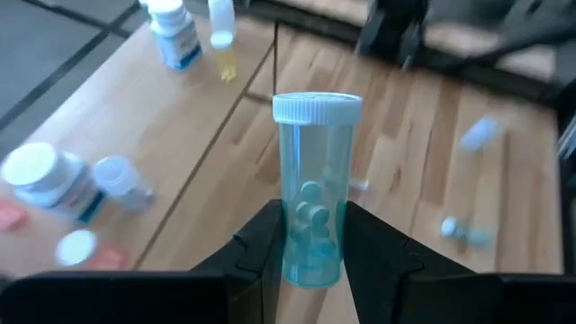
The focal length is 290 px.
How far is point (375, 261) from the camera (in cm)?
7.1
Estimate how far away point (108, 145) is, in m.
0.335
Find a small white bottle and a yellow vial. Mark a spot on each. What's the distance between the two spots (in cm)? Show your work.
Small white bottle: at (173, 26), depth: about 34.7 cm
Yellow vial: at (222, 37), depth: about 34.5 cm
Difference in the image plane: about 6.2 cm
Depth difference = 34.7 - 34.5 = 0.2 cm
Distance = sqrt(difference in the image plane^2 + depth difference^2) = sqrt(6.2^2 + 0.2^2) = 6.2 cm
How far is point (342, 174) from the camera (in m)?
0.096
